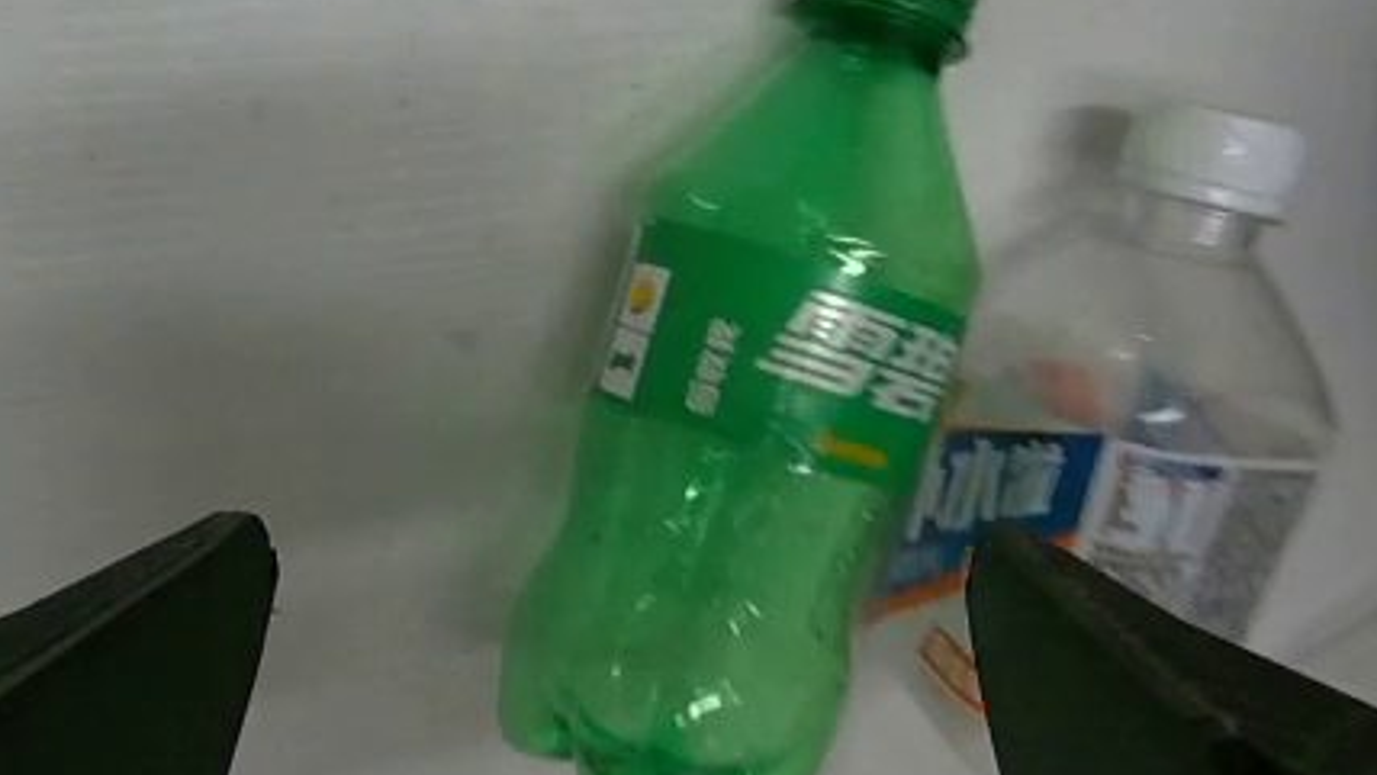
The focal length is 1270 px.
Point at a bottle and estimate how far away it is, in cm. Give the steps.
Location: (799, 281)
Edges: (617, 318), (933, 417)
Size in pixels = sqrt((933 - 617)**2 + (417 - 318)**2) = 331 px
Physical size ~ 5.4 cm
Distance from the camera = focal length * physical size / size in pixels = 1270 * 5.4 / 331 = 20.7 cm
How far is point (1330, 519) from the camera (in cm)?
33.2
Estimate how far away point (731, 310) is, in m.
0.198
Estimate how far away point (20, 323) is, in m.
0.210
